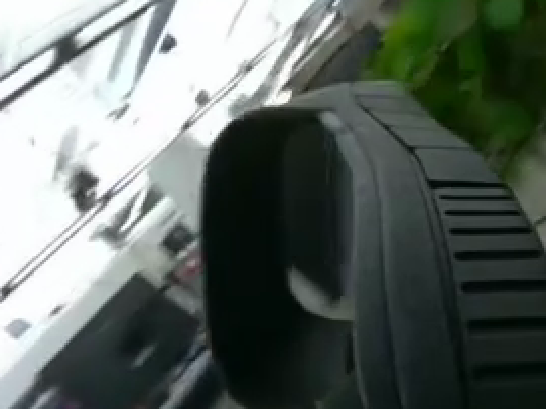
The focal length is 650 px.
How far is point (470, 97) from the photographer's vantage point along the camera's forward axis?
0.453 metres

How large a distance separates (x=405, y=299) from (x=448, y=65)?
1.325 ft

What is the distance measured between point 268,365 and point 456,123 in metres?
0.312

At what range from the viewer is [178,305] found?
3.235 metres

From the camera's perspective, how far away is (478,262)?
7.7 centimetres

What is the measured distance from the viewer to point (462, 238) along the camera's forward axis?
0.080 m

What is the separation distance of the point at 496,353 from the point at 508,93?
422 mm

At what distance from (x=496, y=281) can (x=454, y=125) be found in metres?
0.405

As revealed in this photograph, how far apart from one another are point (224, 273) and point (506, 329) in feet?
0.433

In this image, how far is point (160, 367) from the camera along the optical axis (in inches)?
120.62

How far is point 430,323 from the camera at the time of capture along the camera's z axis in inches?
2.84

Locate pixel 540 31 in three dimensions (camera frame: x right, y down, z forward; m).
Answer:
(0.189, -0.124, 0.445)

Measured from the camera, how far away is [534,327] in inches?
2.80

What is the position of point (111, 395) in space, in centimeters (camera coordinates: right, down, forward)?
(-68.1, 82.9, 293.6)

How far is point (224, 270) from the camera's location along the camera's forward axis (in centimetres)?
19.7

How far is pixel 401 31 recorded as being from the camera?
0.489 metres

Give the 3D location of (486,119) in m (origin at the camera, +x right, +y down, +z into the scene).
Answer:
(0.154, -0.062, 0.458)
